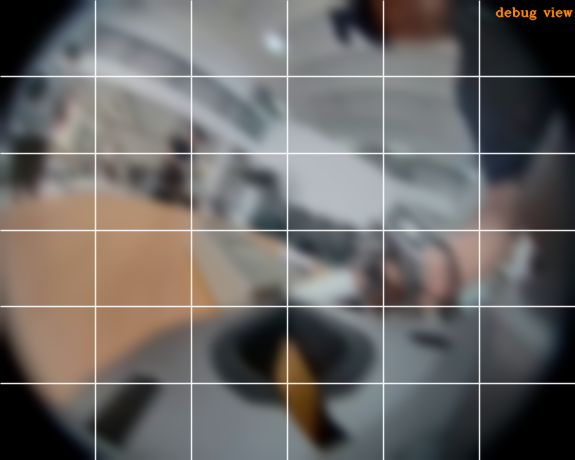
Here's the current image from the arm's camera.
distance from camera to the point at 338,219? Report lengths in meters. Roughly 1.7 meters.
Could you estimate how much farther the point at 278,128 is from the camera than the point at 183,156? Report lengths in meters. Roughly 2.3 meters.
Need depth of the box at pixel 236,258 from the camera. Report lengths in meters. Roughly 0.2 meters.
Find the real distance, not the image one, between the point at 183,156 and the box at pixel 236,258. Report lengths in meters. Roughly 2.2 meters.
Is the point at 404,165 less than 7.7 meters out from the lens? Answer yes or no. Yes.
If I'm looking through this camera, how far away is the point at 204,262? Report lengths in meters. Roughly 0.2 meters.
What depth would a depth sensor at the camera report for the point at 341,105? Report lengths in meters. Roughly 4.5 meters.
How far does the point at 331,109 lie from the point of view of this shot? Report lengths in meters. Roughly 4.9 meters.
